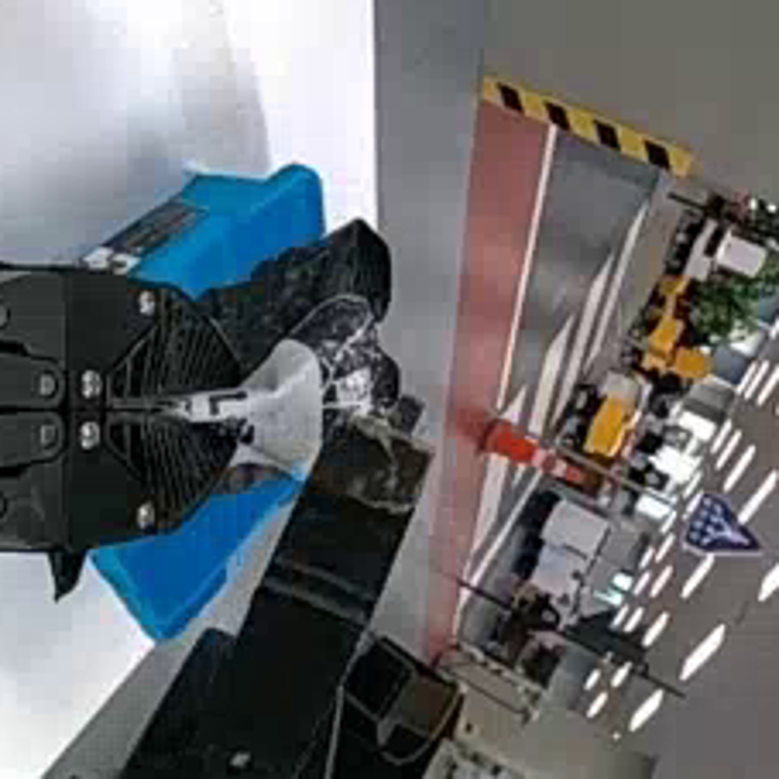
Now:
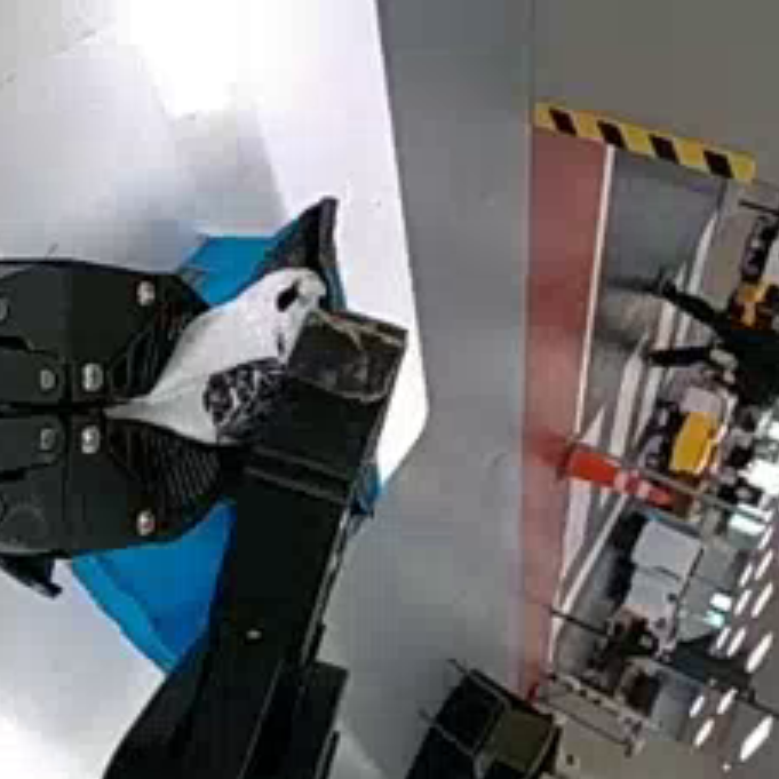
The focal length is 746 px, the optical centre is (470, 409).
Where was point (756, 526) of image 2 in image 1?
[662, 509]
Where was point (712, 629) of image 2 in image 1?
[611, 607]
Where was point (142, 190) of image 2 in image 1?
[140, 121]
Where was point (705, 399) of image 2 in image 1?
[622, 385]
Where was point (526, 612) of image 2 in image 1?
[436, 582]
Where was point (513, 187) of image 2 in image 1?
[457, 158]
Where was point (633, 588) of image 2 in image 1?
[540, 564]
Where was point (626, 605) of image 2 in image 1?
[532, 581]
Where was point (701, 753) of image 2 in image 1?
[593, 723]
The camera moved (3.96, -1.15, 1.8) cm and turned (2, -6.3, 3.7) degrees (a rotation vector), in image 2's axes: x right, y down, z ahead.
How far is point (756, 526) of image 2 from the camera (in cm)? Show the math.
Same point in image 1: (662, 509)
Lens distortion: small
With the camera's turn undone = (662, 509) rotated by (-2, 6.3, -3.7) degrees = (761, 524)
Parallax in x = 761 - 756 = 5 px, too small to triangulate
Depth by eye ≈ 868.5 cm
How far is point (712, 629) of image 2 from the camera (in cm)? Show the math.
Same point in image 1: (611, 607)
Lens distortion: small
With the camera's turn undone = (611, 607) rotated by (-2, 6.3, -3.7) degrees = (714, 629)
Parallax in x = 714 - 712 = 2 px, too small to triangulate
Depth by eye ≈ 877.4 cm
